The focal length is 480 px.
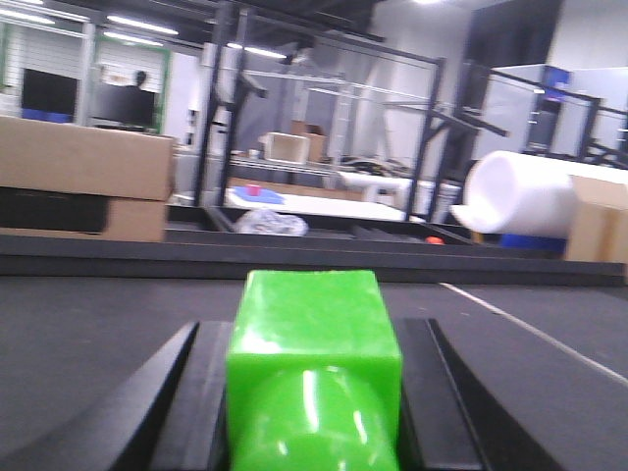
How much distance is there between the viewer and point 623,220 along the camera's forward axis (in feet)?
4.629

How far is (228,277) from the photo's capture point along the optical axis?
43.50 inches

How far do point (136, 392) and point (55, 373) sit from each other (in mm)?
670

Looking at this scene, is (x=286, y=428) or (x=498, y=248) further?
(x=498, y=248)

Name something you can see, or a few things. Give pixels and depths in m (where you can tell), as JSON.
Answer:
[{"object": "block", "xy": [312, 304], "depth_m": 0.112}, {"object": "roll", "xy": [519, 195]}]

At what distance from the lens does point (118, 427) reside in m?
0.081

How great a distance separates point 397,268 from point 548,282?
540mm

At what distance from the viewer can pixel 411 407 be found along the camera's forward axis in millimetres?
93

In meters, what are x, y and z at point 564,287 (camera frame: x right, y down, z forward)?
(0.790, 0.224, 1.466)

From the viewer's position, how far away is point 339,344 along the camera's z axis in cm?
9.8

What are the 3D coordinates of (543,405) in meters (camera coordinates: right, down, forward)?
(0.373, 0.298, 0.754)

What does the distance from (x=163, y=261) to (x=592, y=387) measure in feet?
2.793

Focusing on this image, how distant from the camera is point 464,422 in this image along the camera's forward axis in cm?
9.0

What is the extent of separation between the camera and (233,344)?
98 millimetres

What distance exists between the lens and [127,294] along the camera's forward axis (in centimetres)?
94.6

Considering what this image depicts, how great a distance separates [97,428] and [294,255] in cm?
109.2

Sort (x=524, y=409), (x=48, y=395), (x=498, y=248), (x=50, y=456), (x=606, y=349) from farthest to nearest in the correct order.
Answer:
(x=498, y=248) → (x=606, y=349) → (x=524, y=409) → (x=48, y=395) → (x=50, y=456)

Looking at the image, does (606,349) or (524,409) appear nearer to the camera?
(524,409)
